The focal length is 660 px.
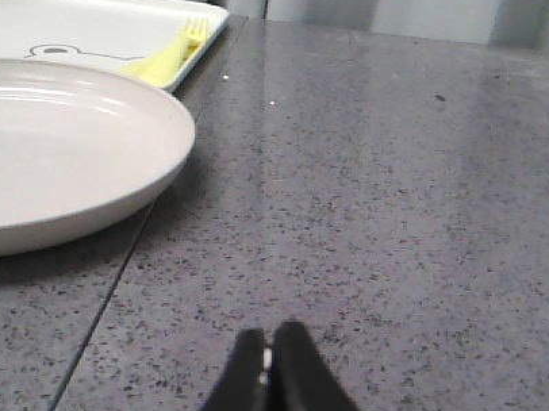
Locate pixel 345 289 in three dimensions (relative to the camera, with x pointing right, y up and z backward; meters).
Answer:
(0.028, -0.034, -0.267)

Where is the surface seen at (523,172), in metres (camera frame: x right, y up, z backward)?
(0.147, 0.020, -0.395)

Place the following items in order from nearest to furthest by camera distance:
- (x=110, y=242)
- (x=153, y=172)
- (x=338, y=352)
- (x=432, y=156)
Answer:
1. (x=338, y=352)
2. (x=110, y=242)
3. (x=153, y=172)
4. (x=432, y=156)

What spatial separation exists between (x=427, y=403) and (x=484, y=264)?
0.321 feet

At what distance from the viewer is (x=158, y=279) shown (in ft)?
0.853

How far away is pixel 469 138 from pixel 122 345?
28.8 cm

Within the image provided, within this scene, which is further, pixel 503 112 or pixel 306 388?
pixel 503 112

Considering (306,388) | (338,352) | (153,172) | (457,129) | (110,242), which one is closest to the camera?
(306,388)

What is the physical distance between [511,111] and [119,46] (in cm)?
30.4

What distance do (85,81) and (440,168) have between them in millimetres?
216

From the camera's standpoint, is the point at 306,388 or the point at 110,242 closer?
the point at 306,388

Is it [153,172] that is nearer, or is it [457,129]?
[153,172]

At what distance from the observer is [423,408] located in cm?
21.5

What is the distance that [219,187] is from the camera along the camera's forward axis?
33.5 cm

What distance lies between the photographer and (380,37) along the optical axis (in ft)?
2.139

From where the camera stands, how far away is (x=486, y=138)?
43.6 cm

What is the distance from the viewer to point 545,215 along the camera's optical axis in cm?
34.7

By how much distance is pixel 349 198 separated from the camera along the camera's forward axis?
34.0 centimetres

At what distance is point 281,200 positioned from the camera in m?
0.329

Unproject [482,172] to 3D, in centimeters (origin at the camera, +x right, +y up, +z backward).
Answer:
(12.0, 1.9, -38.8)

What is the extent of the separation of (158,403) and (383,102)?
12.92 inches

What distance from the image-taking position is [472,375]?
232 millimetres

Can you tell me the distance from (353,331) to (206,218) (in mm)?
95
